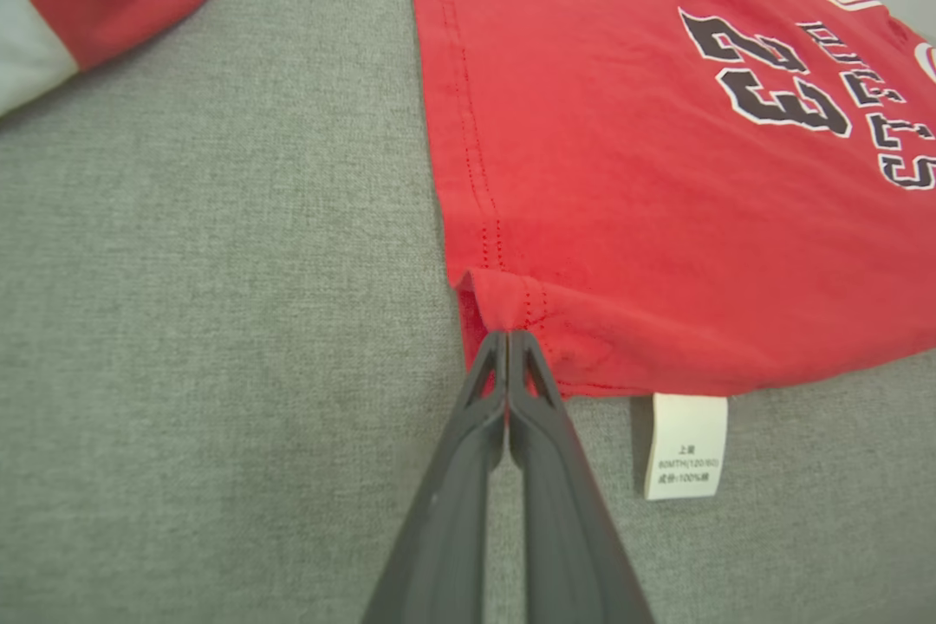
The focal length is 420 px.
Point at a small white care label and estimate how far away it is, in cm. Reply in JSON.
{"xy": [684, 447], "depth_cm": 12.2}
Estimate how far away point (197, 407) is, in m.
0.103
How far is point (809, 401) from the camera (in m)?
0.146
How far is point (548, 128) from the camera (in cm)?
16.1
